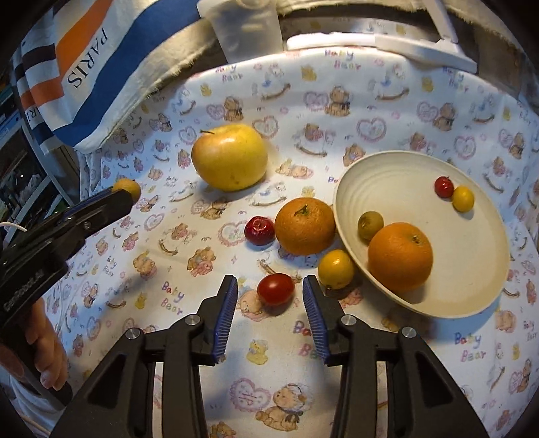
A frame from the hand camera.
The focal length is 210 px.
**which is wider irl, the red cherry tomato at (276, 288) or the yellow apple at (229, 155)?**
yellow apple

**If you use the yellow apple as a reference, is the cream plate at (393, 183) on the left or the right in the photo?**
right

**Left or right: which way does the small yellow fruit at (336, 267) travel to reach the yellow apple in this shot?**
left

**Horizontal direction for moving the cream plate at (393, 183) to the red cherry tomato at (276, 288)? (left/right)**
left

